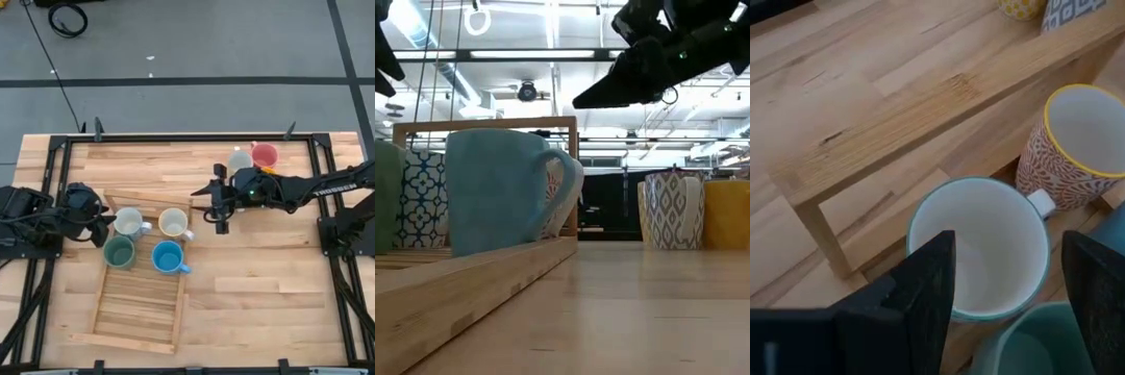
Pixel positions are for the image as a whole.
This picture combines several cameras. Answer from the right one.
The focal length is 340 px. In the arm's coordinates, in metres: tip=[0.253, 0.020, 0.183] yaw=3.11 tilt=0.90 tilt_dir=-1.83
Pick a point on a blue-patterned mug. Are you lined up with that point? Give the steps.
Blue-patterned mug: at (976, 245)
Where the gripper would land, going straight down: (931, 327)
Offset right in the image ≈ 0.014 m
Offset up in the image ≈ 0.039 m
Image right, in the arm's axes = (cos(yaw), sin(yaw)) = (cos(3.11), sin(3.11)) = (-1.000, 0.032)
Image up, in the arm's axes = (-sin(yaw), cos(yaw)) = (-0.032, -1.000)
Move = offset right * image right + offset up * image up = 0.014 * (-1.000, 0.032) + 0.039 * (-0.032, -1.000) = (-0.015, -0.039) m
Target = tip + move = (0.253, 0.020) + (-0.015, -0.039) = (0.238, -0.019) m
Length of the move = sqrt((-0.015)^2 + (-0.039)^2) = 0.042 m
Lined up (within 0.02 m)? 0.042 >= 0.02, so no
